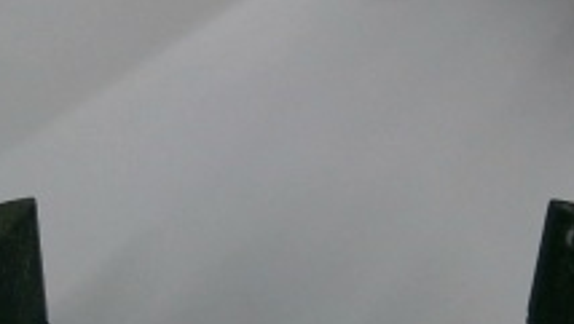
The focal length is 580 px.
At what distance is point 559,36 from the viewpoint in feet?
0.885

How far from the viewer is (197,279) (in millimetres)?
165

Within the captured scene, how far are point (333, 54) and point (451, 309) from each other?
11.7 centimetres

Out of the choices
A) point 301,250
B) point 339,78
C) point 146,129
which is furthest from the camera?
point 339,78

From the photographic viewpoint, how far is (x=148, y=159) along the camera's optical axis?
0.193 meters

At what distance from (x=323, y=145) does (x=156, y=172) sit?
0.193 feet

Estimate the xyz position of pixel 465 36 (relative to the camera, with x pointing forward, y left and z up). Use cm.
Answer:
(26.2, -7.6, 5.4)

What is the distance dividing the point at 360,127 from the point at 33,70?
0.125 m

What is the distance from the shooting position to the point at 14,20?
234mm

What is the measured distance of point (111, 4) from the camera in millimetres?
250

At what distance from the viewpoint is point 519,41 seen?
26.4 cm

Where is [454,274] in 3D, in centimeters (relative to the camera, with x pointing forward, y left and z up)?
(17.8, -5.0, -3.4)

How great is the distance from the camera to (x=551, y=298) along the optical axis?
3.63 inches

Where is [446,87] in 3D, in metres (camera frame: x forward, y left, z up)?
(0.237, -0.062, 0.029)

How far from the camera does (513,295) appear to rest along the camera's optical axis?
0.175 metres

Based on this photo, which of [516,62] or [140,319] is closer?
[140,319]

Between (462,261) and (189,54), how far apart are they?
129mm

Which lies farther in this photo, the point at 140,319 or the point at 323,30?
the point at 323,30

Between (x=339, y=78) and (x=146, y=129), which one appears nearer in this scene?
(x=146, y=129)

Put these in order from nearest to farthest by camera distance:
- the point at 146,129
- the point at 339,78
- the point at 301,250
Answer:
1. the point at 301,250
2. the point at 146,129
3. the point at 339,78

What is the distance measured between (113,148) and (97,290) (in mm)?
55

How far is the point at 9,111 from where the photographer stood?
20.0 centimetres

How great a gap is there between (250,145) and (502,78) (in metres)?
0.111
